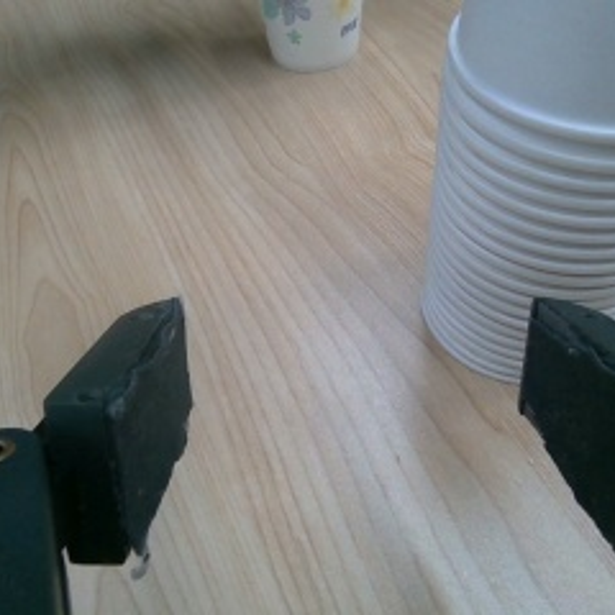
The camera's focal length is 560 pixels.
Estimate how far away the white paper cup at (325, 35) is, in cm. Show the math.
Real size ~ 5.2 cm
Edge pixels: (267, 35), (360, 35)
Size in pixels = 360 - 267 = 93 px
Distance = focal length * real size / size in pixels = 560 * 5.2 / 93 = 31.3 cm
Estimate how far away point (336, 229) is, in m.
0.241
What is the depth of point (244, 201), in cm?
25.9
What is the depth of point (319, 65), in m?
0.316
